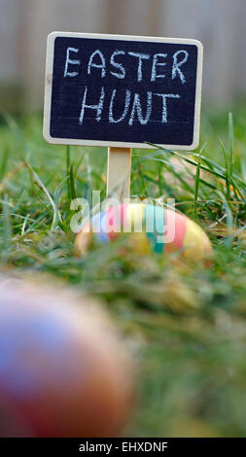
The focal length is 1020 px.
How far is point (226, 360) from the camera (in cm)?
35.6
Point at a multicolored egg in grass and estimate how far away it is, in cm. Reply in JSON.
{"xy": [147, 230], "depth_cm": 42.6}
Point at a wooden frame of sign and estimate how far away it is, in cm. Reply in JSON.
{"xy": [122, 96], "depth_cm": 49.3}
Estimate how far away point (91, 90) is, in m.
0.492
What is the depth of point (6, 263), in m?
0.426
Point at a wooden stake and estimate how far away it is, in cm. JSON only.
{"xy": [119, 173], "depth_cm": 48.9}
